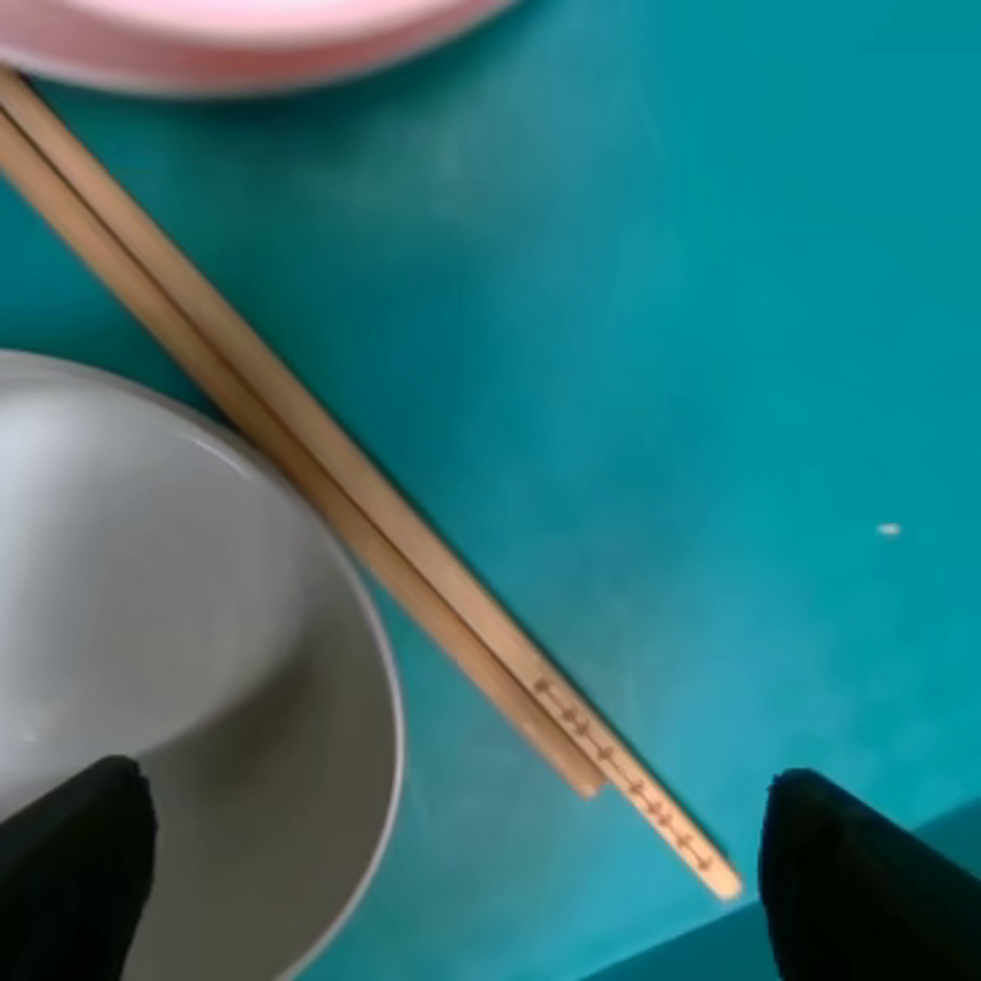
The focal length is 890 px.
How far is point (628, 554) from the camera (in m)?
0.19
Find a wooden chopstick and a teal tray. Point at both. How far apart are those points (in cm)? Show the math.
Wooden chopstick: at (328, 464), depth ~ 17.3 cm
Teal tray: at (775, 298), depth ~ 17.6 cm
Difference across the image ~ 9.4 cm
Depth difference = 17.6 - 17.3 = 0.3 cm
Total distance = sqrt(difference across the image**2 + depth difference**2) = sqrt(9.4**2 + 0.3**2) = 9.4 cm
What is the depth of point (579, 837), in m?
0.20
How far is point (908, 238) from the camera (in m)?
0.17
